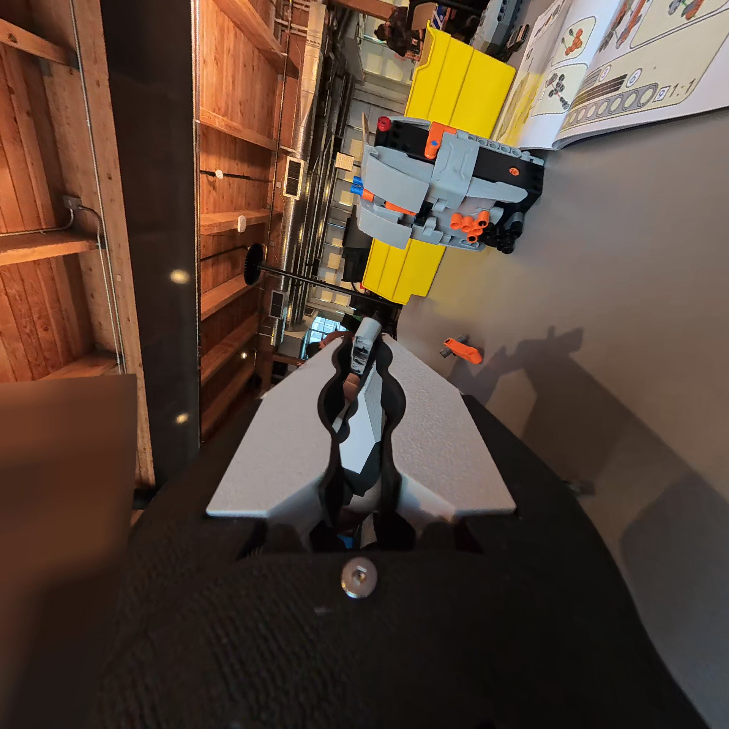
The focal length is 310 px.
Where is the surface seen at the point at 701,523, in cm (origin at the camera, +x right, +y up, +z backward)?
(8.1, -3.8, -7.4)

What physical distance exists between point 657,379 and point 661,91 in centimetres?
11.1

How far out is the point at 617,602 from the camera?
0.165ft

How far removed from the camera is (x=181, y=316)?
348.1 cm

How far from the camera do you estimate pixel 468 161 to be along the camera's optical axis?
0.191 m

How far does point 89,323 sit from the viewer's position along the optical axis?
3.241 meters

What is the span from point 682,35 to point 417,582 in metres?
0.197

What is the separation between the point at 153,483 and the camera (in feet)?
13.824

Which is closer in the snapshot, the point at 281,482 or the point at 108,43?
the point at 281,482

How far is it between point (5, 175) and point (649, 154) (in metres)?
3.619

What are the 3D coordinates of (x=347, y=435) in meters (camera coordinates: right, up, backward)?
(-0.011, -0.047, -0.202)

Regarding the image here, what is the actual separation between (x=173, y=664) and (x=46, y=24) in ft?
12.431

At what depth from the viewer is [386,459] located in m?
0.075

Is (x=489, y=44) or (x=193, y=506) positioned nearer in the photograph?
(x=193, y=506)

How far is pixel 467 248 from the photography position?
245mm

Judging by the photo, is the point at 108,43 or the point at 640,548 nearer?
the point at 640,548

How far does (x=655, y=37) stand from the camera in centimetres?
12.1

